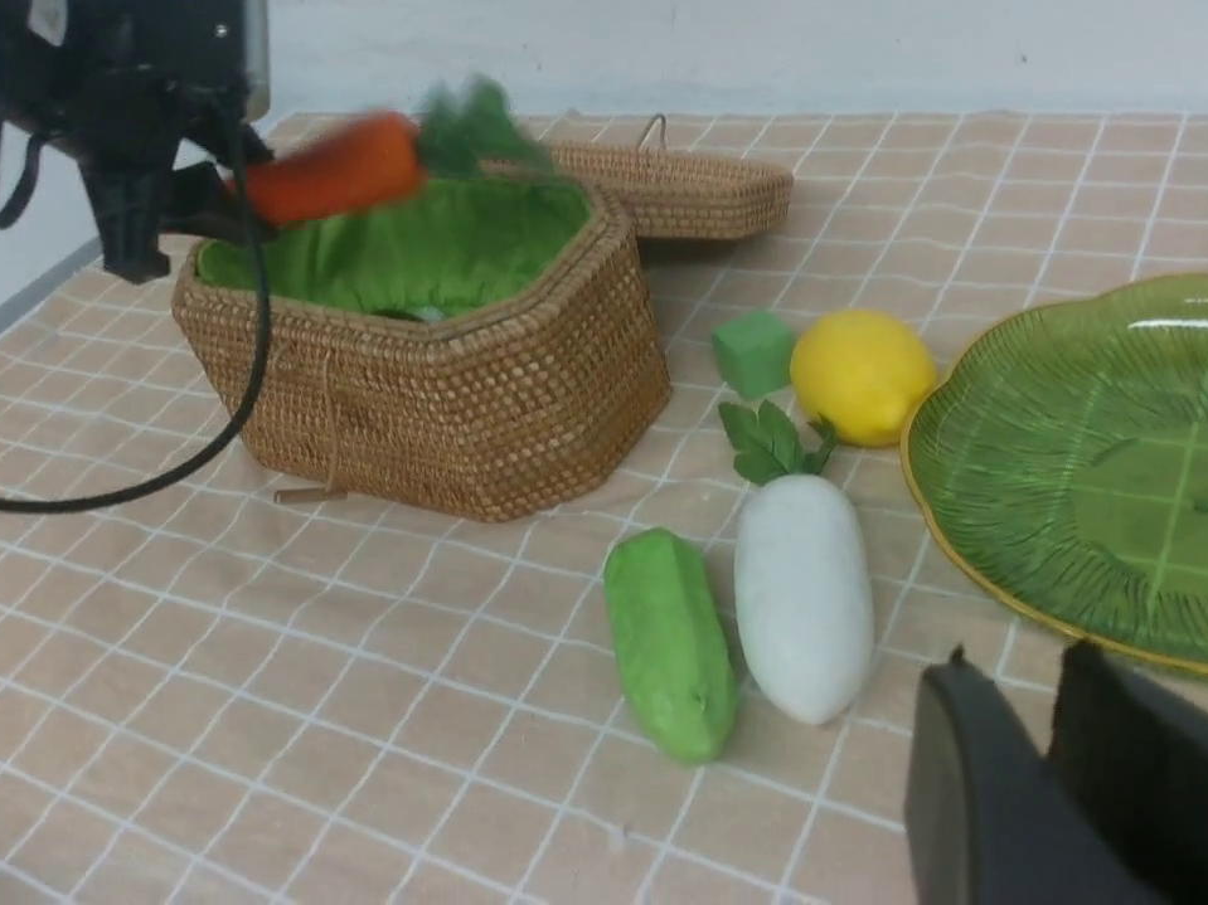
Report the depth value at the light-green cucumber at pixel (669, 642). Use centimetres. 48.0 centimetres.
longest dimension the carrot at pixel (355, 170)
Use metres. 0.085 metres.
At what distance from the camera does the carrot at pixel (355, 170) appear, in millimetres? 541 millimetres.
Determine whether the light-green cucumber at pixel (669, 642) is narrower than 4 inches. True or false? True.
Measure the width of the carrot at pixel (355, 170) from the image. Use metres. 0.037 metres.
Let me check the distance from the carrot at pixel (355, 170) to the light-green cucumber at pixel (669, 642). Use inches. 10.4 inches.
